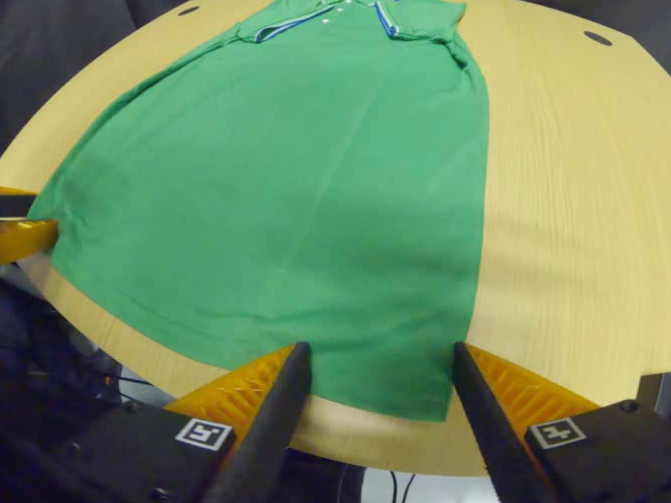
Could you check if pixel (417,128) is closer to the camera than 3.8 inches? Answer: No.
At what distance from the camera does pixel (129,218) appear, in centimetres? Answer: 20.0 centimetres.
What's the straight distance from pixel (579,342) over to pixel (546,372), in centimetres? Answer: 2.8 centimetres.
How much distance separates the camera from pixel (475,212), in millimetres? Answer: 171 millimetres.
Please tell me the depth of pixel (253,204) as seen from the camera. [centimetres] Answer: 19.1 centimetres.
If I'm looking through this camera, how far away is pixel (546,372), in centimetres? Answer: 12.6 centimetres.
